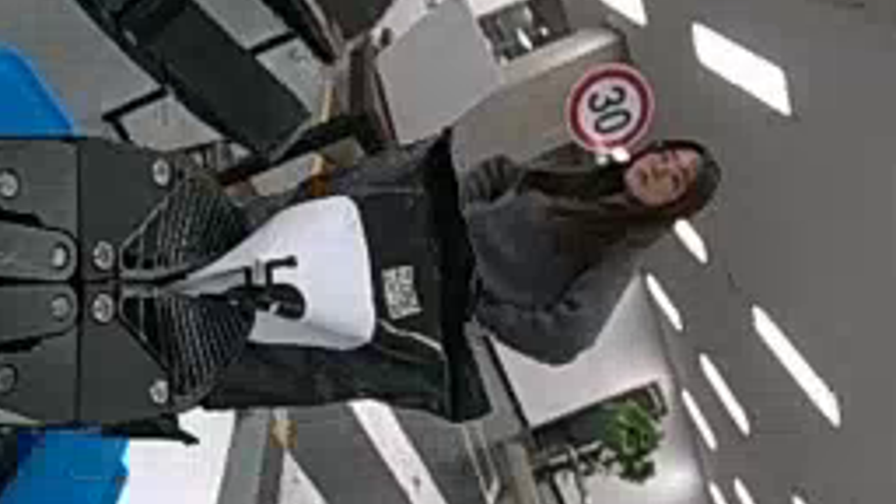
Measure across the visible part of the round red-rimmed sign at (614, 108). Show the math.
Actual size ≈ 44.7 cm
Edge pixels: (568, 108), (652, 108)
Size in the image = 652 - 568 = 84 px
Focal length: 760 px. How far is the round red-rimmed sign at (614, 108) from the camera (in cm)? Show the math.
Depth = focal length × actual size / size in the image = 760 × 44.7 / 84 = 404.4 cm
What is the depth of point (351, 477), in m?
3.45
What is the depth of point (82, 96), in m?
2.52
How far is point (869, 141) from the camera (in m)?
3.34
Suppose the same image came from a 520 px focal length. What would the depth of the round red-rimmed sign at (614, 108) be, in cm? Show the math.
Depth = focal length × actual size / size in the image = 520 × 44.7 / 84 = 276.7 cm
